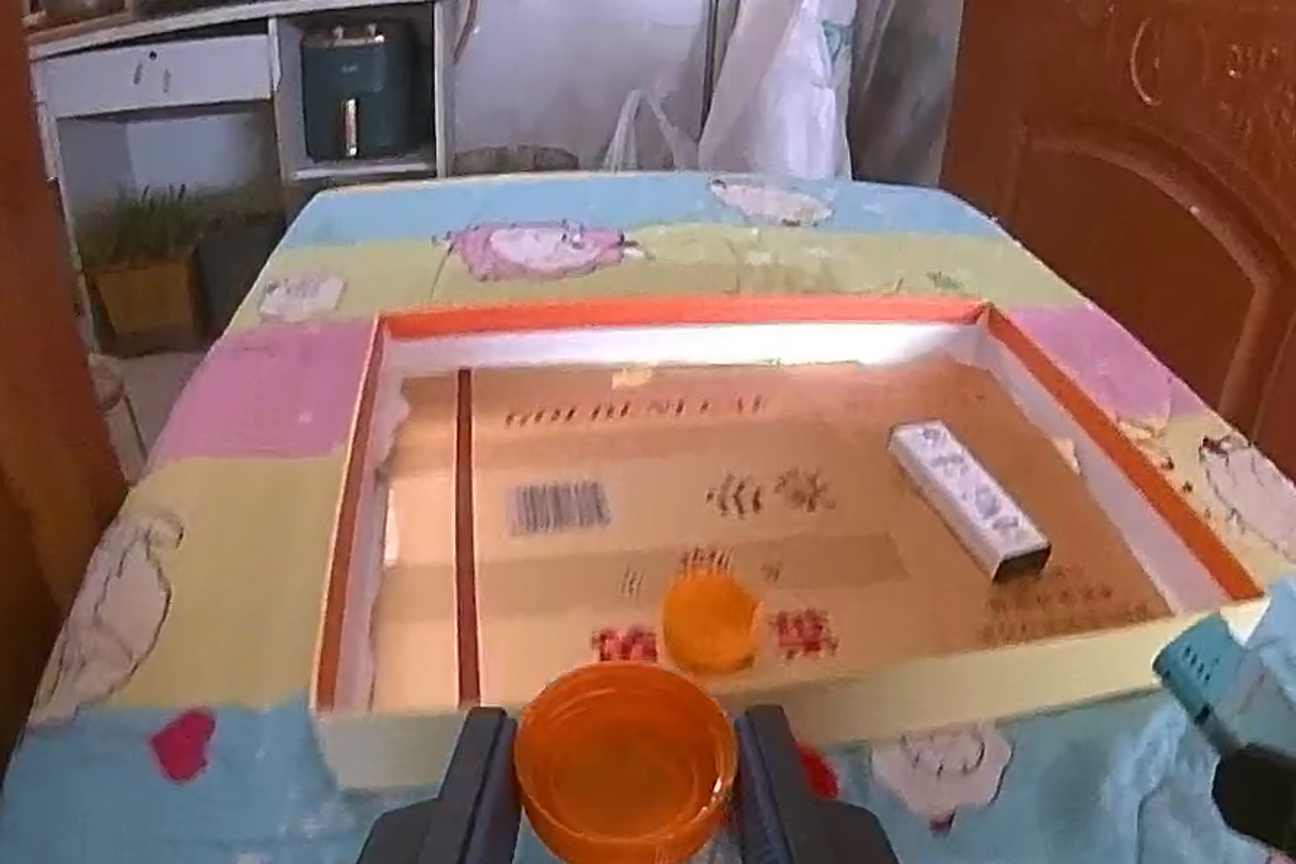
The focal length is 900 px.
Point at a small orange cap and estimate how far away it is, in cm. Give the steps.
Location: (713, 624)
Opposite edges: (659, 621), (762, 621)
Apparent span = 762 - 659 = 103 px
Real span ≈ 3.1 cm
Depth = focal length · real span / apparent span = 900 · 3.1 / 103 = 27.1 cm
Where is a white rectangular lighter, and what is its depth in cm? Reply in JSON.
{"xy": [970, 498], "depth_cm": 31.4}
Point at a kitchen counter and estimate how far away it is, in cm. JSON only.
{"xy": [233, 10], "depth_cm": 136.5}
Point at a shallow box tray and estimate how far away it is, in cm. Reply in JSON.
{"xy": [931, 697], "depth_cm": 23.4}
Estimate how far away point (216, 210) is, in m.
1.81
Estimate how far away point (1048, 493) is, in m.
0.34
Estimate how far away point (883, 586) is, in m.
0.29
